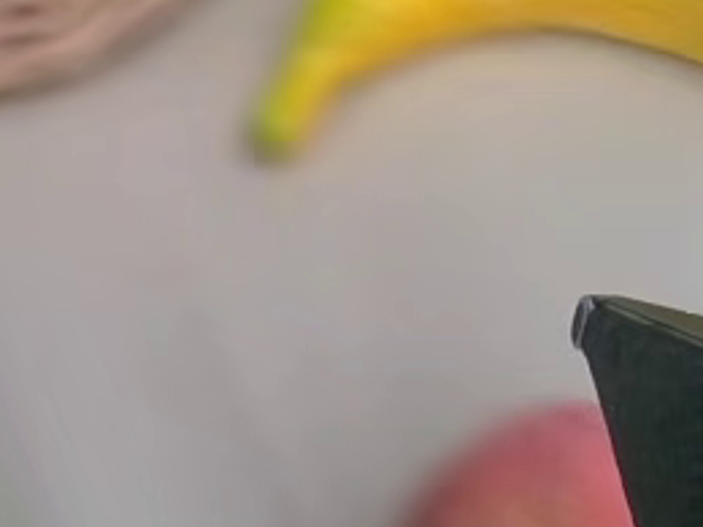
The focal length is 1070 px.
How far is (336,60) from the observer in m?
0.241

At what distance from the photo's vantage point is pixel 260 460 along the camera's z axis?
0.201 meters

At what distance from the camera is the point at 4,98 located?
25.5 centimetres

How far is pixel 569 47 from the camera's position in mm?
267

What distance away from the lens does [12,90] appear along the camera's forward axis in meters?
0.256

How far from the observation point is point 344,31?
24.1 cm

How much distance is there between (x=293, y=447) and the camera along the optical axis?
20.3 cm
